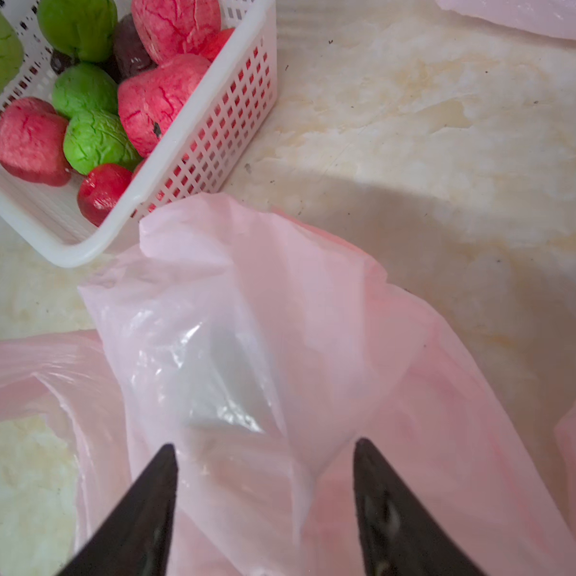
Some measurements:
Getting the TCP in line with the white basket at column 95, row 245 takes 10.1 centimetres left and 2.0 centimetres up.
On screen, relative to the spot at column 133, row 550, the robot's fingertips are higher.
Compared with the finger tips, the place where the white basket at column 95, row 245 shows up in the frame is higher.
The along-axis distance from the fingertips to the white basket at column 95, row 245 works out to 12.6 centimetres.
